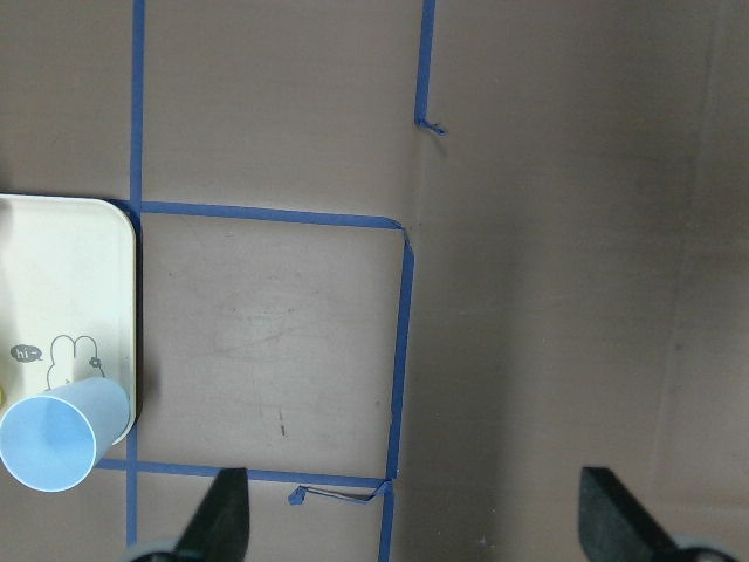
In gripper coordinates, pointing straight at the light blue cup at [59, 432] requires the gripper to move down.
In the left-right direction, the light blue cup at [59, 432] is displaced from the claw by 0.29 m to the left.
